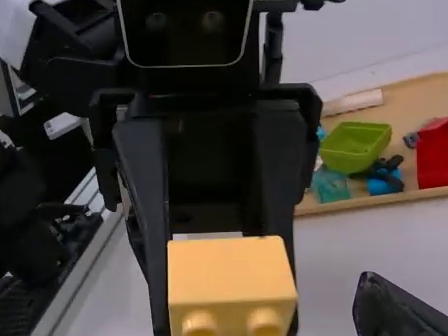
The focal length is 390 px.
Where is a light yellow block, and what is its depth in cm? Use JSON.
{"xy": [232, 297], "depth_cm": 9.3}
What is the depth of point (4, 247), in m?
0.412
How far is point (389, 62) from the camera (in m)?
0.698
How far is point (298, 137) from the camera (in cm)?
14.8
